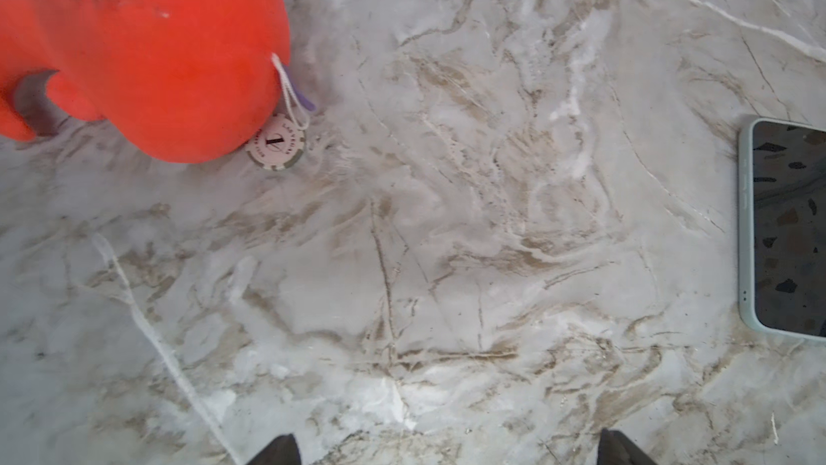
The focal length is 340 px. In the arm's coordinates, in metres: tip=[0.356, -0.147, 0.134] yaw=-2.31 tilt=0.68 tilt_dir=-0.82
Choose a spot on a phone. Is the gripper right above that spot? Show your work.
Phone: pixel (794, 214)
Going straight down, the gripper lands at: (434, 394)
Error right in the image ≈ 0.256 m
Error up in the image ≈ 0.111 m
Image right, in the arm's axes = (cos(yaw), sin(yaw)) = (cos(-2.31), sin(-2.31)) = (-0.674, -0.739)
Image up, in the arm's axes = (-sin(yaw), cos(yaw)) = (0.739, -0.674)
Move = error right × image right + error up × image up = 0.256 × (-0.674, -0.739) + 0.111 × (0.739, -0.674) = (-0.091, -0.264) m
Goal = tip + move = (0.356, -0.147) + (-0.091, -0.264) = (0.265, -0.411) m
Distance to move = √((-0.091)² + (-0.264)²) = 0.279 m
Lined up (within 0.02 m)? 0.279 ≥ 0.02, so no
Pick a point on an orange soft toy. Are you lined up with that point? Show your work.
Orange soft toy: pixel (157, 26)
Going straight down, the gripper lands at: (434, 394)
Error right in the image ≈ -0.132 m
Error up in the image ≈ 0.165 m
Image right, in the arm's axes = (cos(yaw), sin(yaw)) = (cos(-2.31), sin(-2.31)) = (-0.674, -0.739)
Image up, in the arm's axes = (-sin(yaw), cos(yaw)) = (0.739, -0.674)
Move = error right × image right + error up × image up = -0.132 × (-0.674, -0.739) + 0.165 × (0.739, -0.674) = (0.211, -0.014) m
Goal = tip + move = (0.356, -0.147) + (0.211, -0.014) = (0.567, -0.161) m
Distance to move = √(0.211² + (-0.014)²) = 0.211 m
Lined up (within 0.02 m)? 0.211 ≥ 0.02, so no
